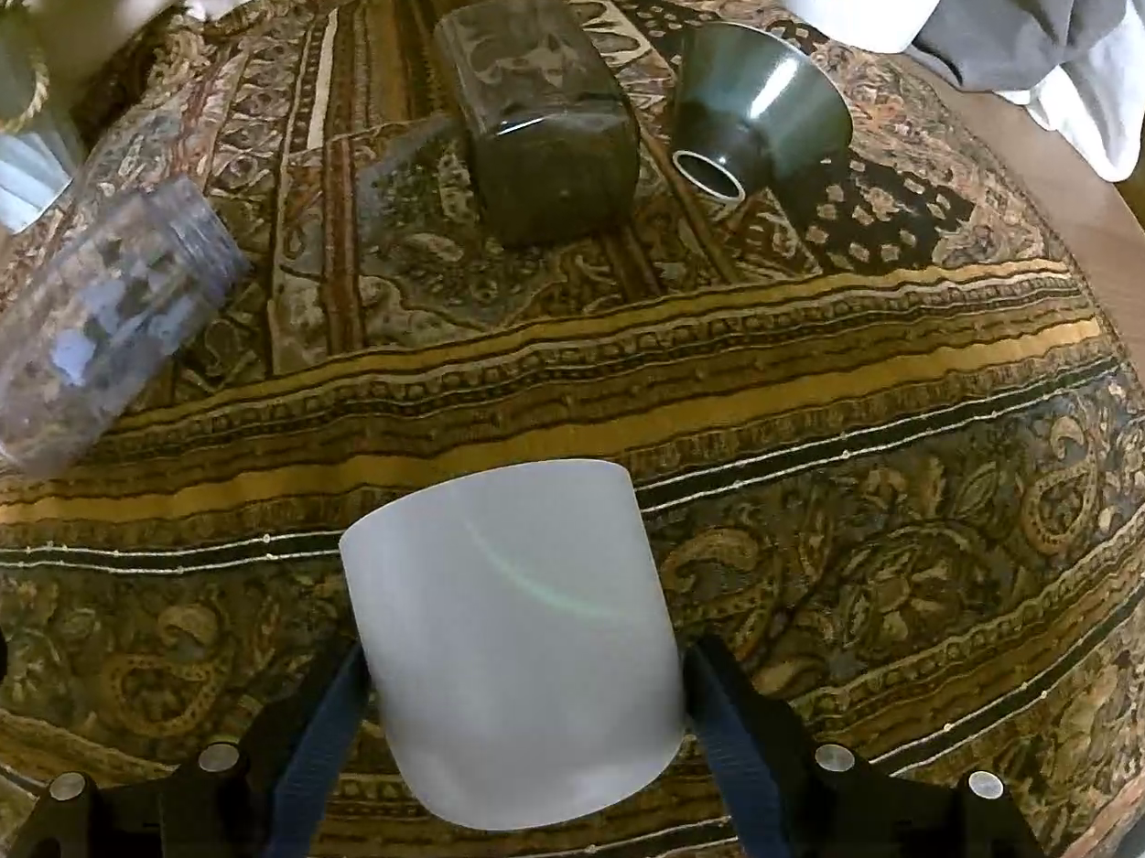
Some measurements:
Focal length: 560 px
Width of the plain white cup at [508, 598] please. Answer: 5.7 cm
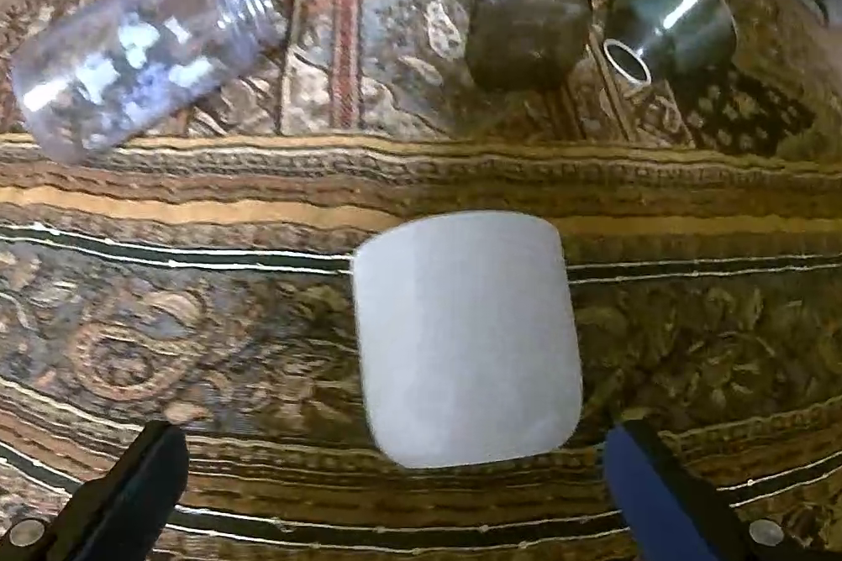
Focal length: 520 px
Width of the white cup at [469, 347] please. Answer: 6.0 cm
